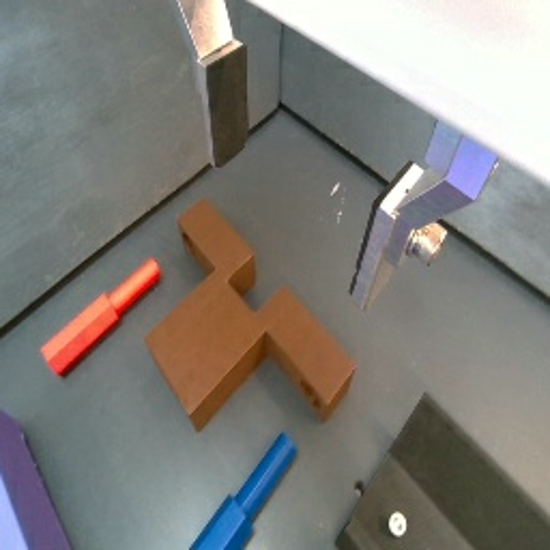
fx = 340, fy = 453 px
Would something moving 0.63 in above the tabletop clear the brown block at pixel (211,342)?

nope

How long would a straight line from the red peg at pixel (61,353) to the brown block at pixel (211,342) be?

4.7 in

